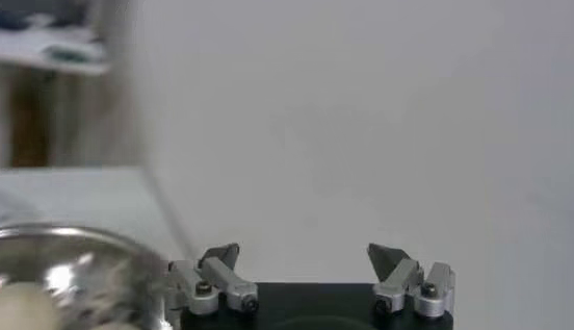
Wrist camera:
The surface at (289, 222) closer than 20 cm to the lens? no
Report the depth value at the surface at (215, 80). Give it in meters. Estimated at 0.614 m.
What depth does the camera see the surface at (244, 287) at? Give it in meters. The depth is 0.147 m.
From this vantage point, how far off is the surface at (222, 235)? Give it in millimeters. The surface at (222, 235) sits about 631 mm away.
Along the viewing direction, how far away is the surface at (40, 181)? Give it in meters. Somewhere near 0.679 m.
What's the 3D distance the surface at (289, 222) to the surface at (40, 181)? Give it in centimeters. Roughly 53.6 cm.
